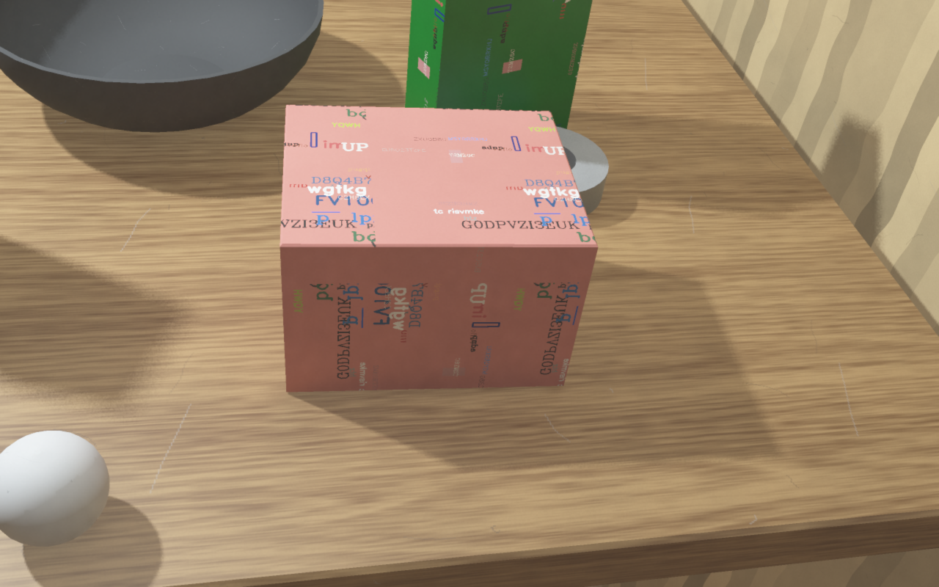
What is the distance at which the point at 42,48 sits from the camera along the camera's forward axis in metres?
0.55

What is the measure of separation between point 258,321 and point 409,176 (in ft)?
0.34

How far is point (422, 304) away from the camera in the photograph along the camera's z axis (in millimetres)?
370

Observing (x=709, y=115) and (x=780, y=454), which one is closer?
(x=780, y=454)

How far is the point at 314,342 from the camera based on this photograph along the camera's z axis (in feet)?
1.24

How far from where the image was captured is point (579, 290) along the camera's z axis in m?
0.38

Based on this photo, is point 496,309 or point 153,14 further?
point 153,14

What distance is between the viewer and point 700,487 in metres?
0.38

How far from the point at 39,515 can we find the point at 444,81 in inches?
11.60

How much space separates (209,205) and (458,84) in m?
0.15

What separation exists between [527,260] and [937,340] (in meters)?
0.24

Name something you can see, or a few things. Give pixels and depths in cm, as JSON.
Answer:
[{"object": "ball", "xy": [50, 488], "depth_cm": 30.8}]

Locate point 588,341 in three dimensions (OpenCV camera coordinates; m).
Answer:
(0.056, 0.023, 0.438)

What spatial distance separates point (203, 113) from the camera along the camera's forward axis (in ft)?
1.59

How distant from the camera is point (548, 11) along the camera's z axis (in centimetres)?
50.3

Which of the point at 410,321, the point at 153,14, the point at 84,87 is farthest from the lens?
the point at 153,14

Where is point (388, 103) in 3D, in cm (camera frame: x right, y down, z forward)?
(-5.1, -11.8, 57.9)

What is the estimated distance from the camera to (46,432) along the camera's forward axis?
32.4 centimetres
